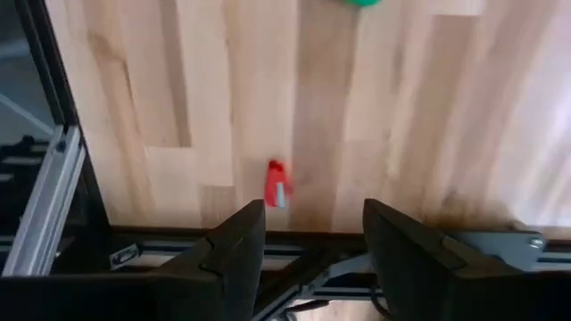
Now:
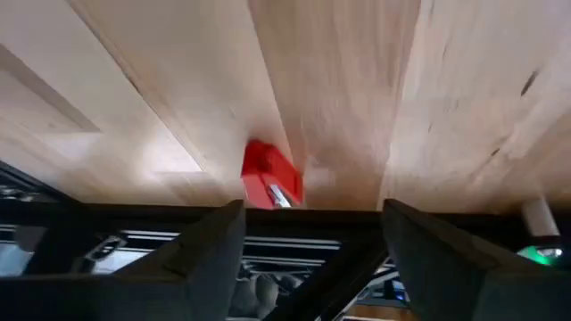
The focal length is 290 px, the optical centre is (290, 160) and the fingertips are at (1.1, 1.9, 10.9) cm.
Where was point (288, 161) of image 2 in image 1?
[287, 178]
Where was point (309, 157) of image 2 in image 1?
[299, 177]
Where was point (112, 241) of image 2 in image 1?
[133, 249]
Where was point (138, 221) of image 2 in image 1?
[158, 236]
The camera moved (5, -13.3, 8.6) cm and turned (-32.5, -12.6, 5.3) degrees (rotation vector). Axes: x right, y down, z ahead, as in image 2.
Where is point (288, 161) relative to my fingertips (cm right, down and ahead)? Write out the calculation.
Same point in image 1: (287, 178)
Lens distortion: small
Corrected for the turn = (287, 178) rotated by (32.5, 12.6, -5.3) degrees = (351, -6)
Shift in y = -6 - 161 = -167 px
Pixels from centre = -6 - 160 = -166 px
Depth = (focal length * move down - pixels from centre * move ahead) / shift = (290 * (-13.3) - (-166) * 8.6) / (-167) = (-3857 - (-1427.6)) / (-167) = -2429.4 / (-167) = 14.5 cm
Right of the camera = (x - centre x) * depth / focal length = (288 - 290) * 14.5 / 290 = -0.1 cm
Down from the camera = (y - centre y) * depth / focal length = (161 - 160) * 14.5 / 290 = 0.1 cm
Offset = (right, down, depth) - fingertips = (-0.1, 0.1, 14.5) - (1.1, 1.9, 10.9) = (-1.2, -1.8, 3.6) cm
Is that point where the fingertips would close? no
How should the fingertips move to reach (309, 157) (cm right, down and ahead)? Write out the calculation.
Same point in image 1: (299, 177)
Lens distortion: small
Corrected for the turn = (299, 177) rotated by (32.5, 12.6, -5.3) degrees = (365, -10)
Shift in y = -10 - 157 = -167 px
Pixels from centre = -10 - 160 = -170 px
Depth = (focal length * move down - pixels from centre * move ahead) / shift = (290 * (-13.3) - (-170) * 8.6) / (-167) = (-3857 - (-1462)) / (-167) = -2395 / (-167) = 14.3 cm
Right of the camera = (x - centre x) * depth / focal length = (309 - 290) * 14.3 / 290 = 0.9 cm
Down from the camera = (y - centre y) * depth / focal length = (157 - 160) * 14.3 / 290 = -0.1 cm
Offset = (right, down, depth) - fingertips = (0.9, -0.1, 14.3) - (1.1, 1.9, 10.9) = (-0.2, -2.0, 3.4) cm
Is that point where the fingertips would close? no
